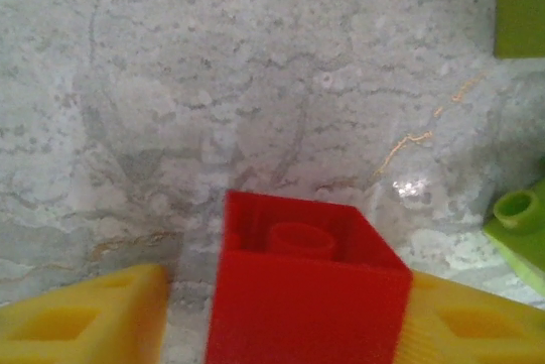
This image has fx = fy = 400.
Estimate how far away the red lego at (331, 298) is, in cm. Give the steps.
Actual span ≈ 2.9 cm
Edge pixels: (217, 284), (404, 308)
Span in the image = √((404 − 217)² + (308 − 284)²) = 189 px
Distance from the camera = focal length × actual span ÷ span in the image = 400 × 2.9 ÷ 189 = 6.1 cm
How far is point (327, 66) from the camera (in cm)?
8.8
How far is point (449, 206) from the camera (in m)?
0.096
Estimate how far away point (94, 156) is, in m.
0.088
